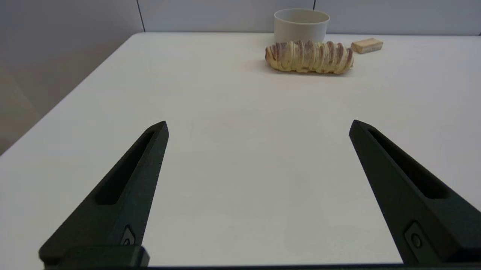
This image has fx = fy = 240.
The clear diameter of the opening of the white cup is 100 millimeters.
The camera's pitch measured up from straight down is 49°.
